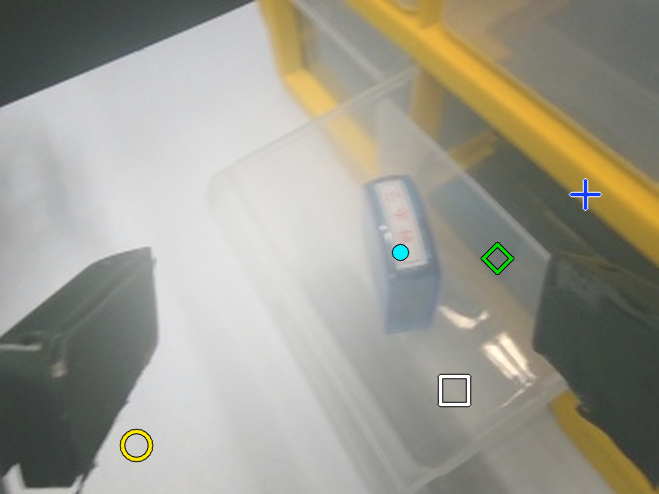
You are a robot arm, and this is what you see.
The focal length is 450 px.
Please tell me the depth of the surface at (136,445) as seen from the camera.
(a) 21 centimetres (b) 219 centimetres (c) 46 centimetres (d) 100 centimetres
(a) 21 centimetres
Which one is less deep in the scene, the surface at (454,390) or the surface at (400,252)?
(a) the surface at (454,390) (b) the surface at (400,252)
(b) the surface at (400,252)
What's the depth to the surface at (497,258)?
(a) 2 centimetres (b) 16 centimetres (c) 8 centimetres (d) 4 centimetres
(b) 16 centimetres
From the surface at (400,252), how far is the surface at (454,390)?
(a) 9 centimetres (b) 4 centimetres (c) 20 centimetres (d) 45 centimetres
(a) 9 centimetres
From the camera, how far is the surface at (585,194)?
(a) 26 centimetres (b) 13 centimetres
(b) 13 centimetres
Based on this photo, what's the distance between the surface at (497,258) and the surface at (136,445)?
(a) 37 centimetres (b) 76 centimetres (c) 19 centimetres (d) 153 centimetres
(c) 19 centimetres
